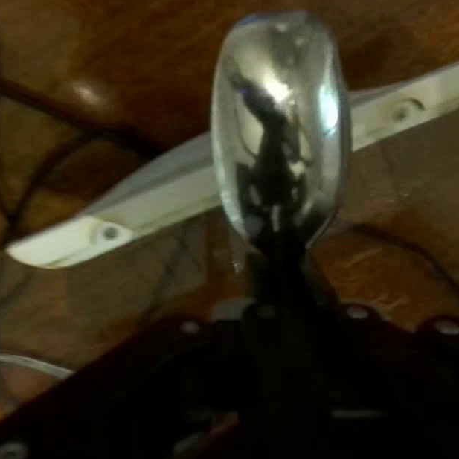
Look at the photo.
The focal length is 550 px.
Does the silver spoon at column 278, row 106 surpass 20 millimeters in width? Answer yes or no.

yes

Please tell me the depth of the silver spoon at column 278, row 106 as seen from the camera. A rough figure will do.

around 137 millimeters

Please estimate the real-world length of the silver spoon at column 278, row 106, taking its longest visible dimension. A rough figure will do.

around 59 millimeters

